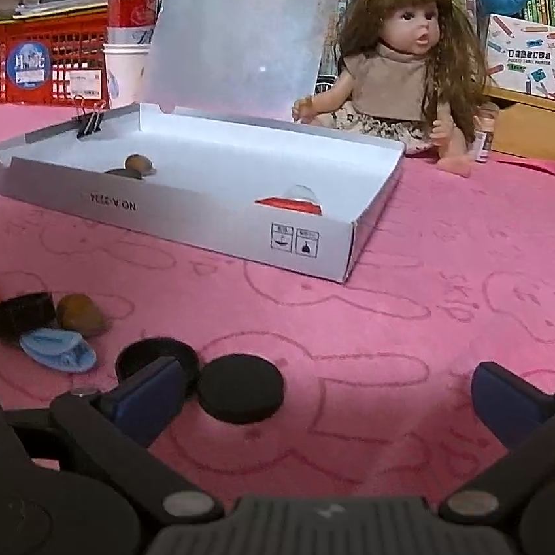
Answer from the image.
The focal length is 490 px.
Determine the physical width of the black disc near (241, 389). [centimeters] 3.2 centimeters
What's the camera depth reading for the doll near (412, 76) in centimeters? 52.2 centimeters
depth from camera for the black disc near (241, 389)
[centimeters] 17.5 centimeters
